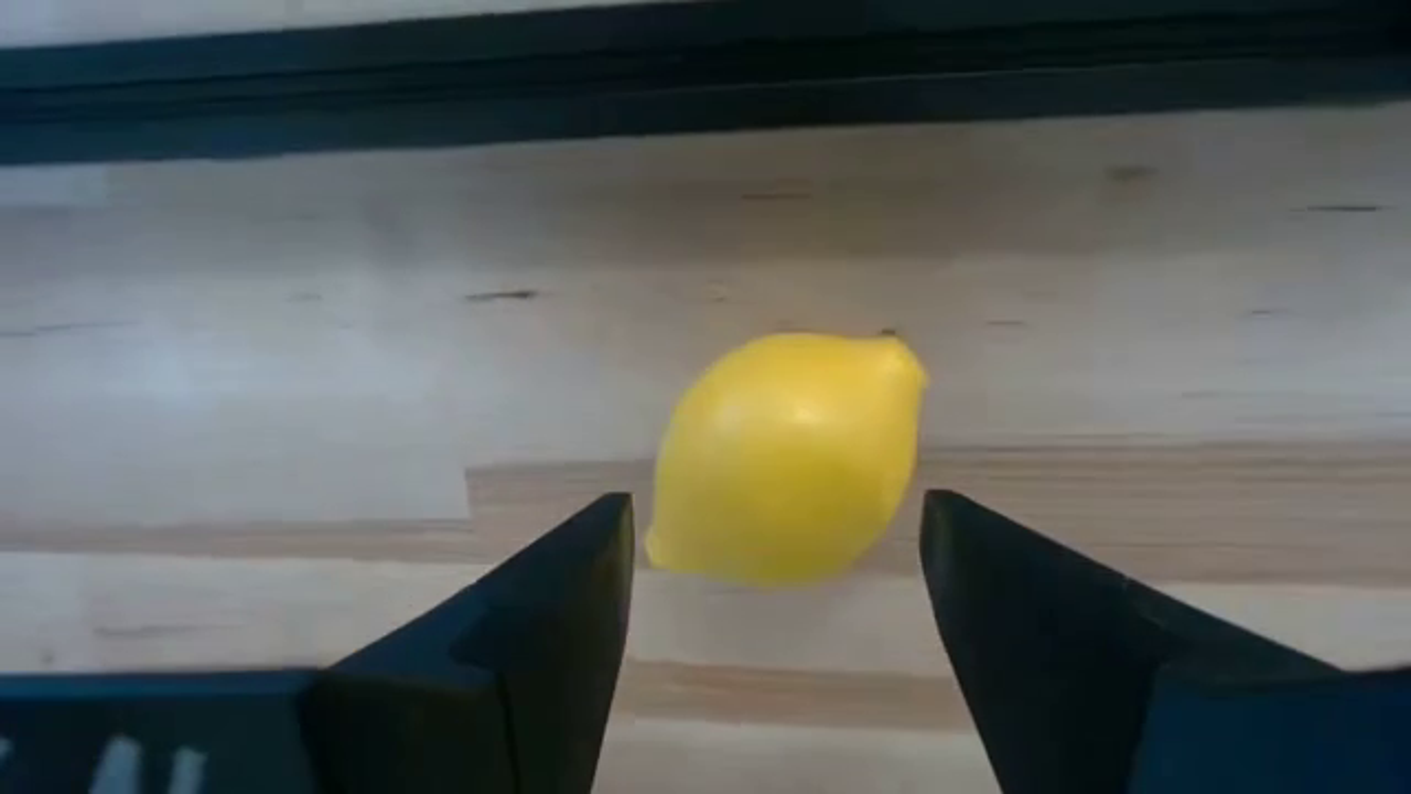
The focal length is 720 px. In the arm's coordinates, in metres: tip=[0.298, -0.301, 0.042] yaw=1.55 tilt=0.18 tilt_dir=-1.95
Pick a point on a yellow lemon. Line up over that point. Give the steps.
Yellow lemon: pixel (788, 459)
Where the gripper would land: (798, 458)
Error right in the picture ≈ -0.002 m
Error up in the picture ≈ 0.000 m
Picture right, in the arm's axes = (cos(yaw), sin(yaw)) = (cos(1.55), sin(1.55)) = (0.021, 1.000)
Picture up, in the arm's axes = (-sin(yaw), cos(yaw)) = (-1.000, 0.021)
Move = error right · picture right + error up · picture up = -0.002 · (0.021, 1.000) + 0.000 · (-1.000, 0.021) = (0.000, -0.002) m
New position = tip + move = (0.298, -0.301) + (0.000, -0.002) = (0.298, -0.303) m
Length of the move = √(0.000² + (-0.002)²) = 0.002 m
Lined up already (within 0.02 m)? 0.002 < 0.02, so yes
